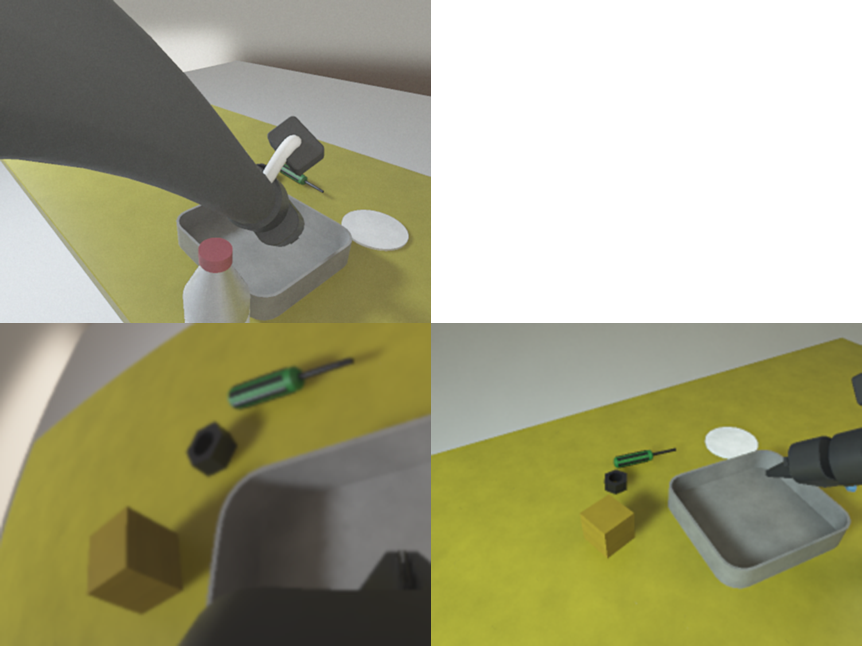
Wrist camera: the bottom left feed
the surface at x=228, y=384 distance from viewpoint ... 0.44 m
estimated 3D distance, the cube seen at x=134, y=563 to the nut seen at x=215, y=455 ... 0.11 m
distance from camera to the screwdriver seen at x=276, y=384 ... 0.35 m
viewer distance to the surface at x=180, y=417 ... 0.47 m
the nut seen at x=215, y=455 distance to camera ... 0.36 m
